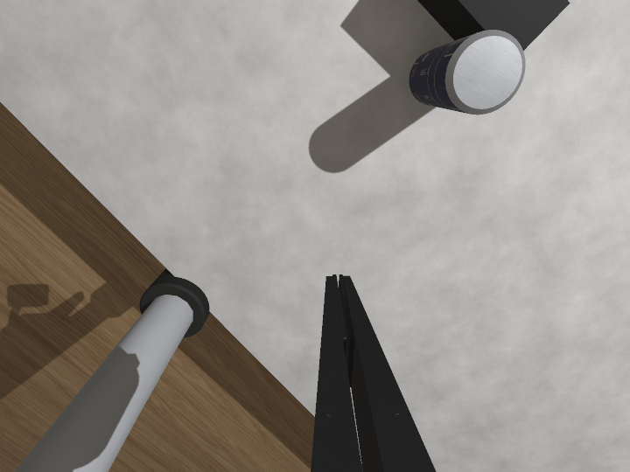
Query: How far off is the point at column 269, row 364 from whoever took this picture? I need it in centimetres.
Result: 52.3 centimetres.
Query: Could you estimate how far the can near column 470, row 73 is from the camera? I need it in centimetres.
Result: 23.5 centimetres.
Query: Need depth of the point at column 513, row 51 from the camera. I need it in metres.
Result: 0.228 metres.
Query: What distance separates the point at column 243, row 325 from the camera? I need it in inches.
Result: 19.5 inches.
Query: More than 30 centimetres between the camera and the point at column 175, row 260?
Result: Yes.
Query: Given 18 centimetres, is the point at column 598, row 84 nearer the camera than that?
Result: No.
